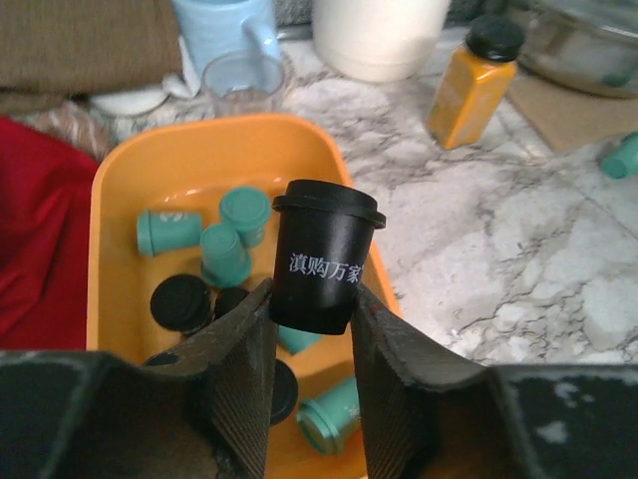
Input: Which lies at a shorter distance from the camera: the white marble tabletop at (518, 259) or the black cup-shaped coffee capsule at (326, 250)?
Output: the black cup-shaped coffee capsule
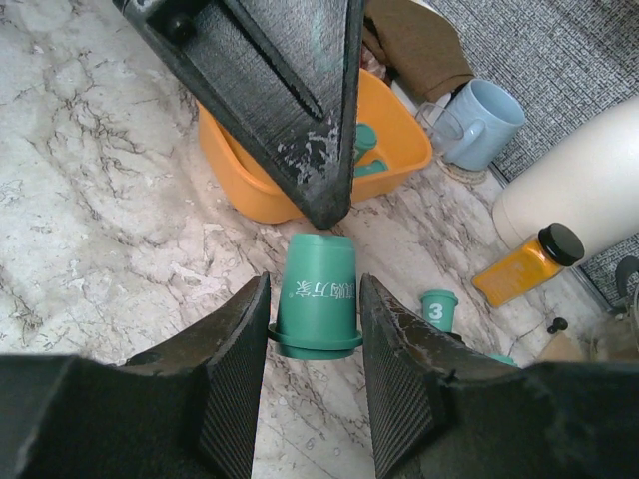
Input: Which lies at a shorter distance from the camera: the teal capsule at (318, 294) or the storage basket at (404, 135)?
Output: the teal capsule
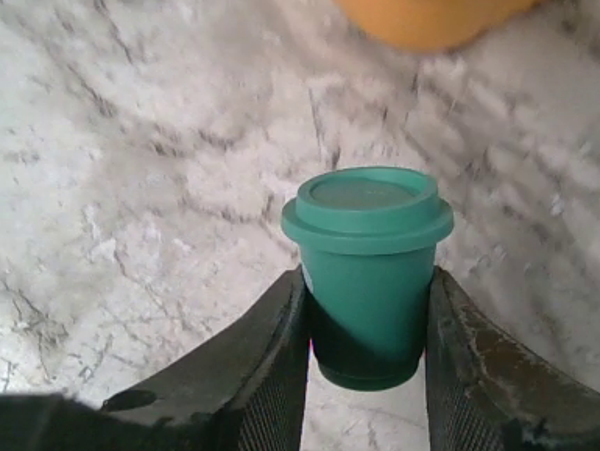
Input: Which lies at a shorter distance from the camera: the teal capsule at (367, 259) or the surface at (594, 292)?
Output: the teal capsule at (367, 259)
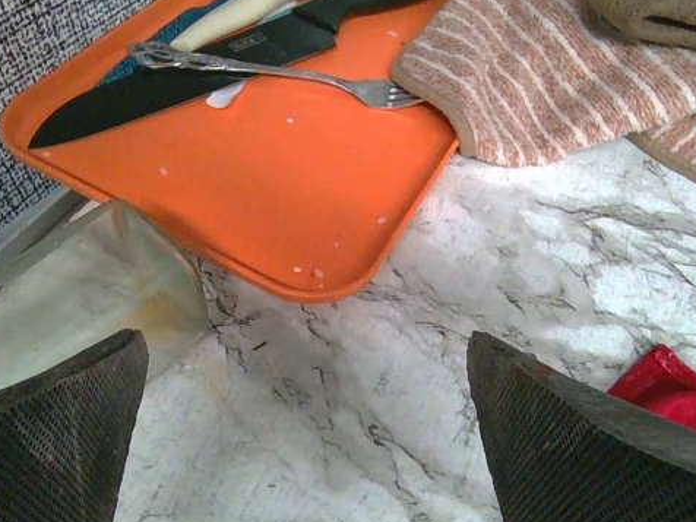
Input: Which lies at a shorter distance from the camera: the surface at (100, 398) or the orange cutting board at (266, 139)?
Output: the surface at (100, 398)
